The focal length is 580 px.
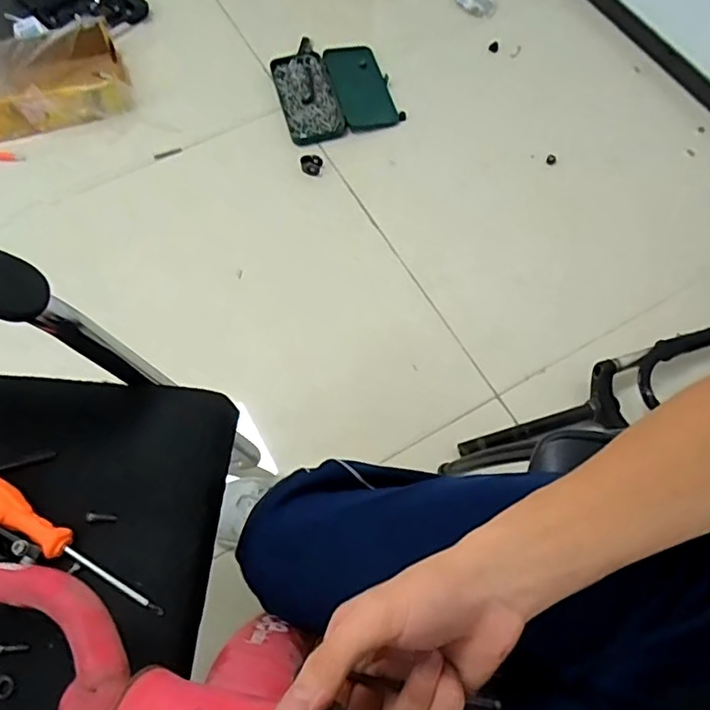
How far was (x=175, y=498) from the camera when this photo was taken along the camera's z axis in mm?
506

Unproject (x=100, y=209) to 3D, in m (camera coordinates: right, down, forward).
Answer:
(-0.535, -0.305, 1.218)

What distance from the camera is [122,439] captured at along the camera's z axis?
1.708 feet

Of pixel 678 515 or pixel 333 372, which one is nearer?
pixel 678 515

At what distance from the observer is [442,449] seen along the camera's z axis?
0.982 metres

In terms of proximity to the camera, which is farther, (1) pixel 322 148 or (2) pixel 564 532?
(1) pixel 322 148

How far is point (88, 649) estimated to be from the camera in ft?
1.024

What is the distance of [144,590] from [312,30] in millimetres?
1310

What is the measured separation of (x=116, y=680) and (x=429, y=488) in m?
0.246

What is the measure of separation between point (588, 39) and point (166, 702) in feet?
4.915

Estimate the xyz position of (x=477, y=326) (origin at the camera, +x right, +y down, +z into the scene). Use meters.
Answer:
(0.226, -0.052, 1.070)

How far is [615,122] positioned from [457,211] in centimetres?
38.8

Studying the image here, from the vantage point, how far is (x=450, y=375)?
3.390 ft

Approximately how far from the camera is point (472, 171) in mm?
1231

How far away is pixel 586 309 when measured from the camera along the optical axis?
3.843ft

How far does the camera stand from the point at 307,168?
3.914 ft

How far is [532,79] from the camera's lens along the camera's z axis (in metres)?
1.284

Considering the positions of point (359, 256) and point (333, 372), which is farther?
point (359, 256)

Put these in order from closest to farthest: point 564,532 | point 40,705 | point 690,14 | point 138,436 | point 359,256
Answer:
point 564,532
point 40,705
point 138,436
point 359,256
point 690,14

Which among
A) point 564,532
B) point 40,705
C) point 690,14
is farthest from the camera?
point 690,14

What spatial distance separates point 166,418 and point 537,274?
34.30 inches

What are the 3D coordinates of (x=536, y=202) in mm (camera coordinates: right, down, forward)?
(377, -318, 1204)

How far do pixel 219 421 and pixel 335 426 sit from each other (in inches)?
18.55
